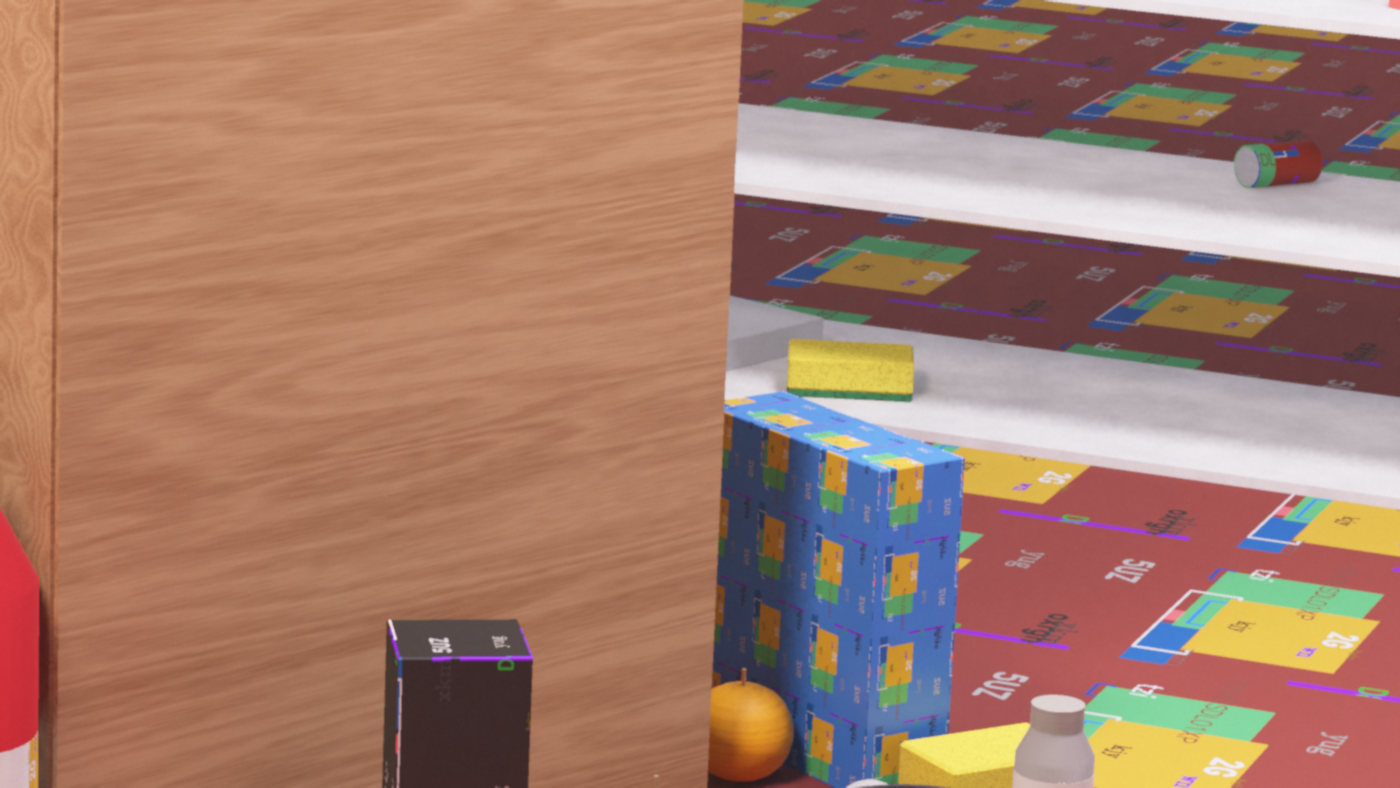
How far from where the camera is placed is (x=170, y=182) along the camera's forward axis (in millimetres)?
2301

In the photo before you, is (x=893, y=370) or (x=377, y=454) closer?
(x=377, y=454)

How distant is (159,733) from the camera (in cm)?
237.2

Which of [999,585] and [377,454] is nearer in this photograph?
[377,454]

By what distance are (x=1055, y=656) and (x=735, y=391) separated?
2.119ft

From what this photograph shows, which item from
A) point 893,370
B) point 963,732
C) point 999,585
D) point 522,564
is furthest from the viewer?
point 893,370

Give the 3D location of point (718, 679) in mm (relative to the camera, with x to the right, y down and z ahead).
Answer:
(11, 173, 2823)

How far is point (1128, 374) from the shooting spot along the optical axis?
12.151 ft

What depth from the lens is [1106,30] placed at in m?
5.27

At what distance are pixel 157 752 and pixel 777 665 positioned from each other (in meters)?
0.51

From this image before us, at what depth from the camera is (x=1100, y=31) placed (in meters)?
5.26

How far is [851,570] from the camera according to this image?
8.875 ft

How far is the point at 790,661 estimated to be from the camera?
108.76 inches

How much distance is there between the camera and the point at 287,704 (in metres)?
2.43

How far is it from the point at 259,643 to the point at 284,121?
274 mm

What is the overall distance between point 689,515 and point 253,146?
414mm

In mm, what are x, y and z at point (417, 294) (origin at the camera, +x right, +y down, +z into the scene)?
(-148, -52, 2440)

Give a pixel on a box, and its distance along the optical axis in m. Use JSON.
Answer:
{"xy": [838, 580], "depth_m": 2.716}
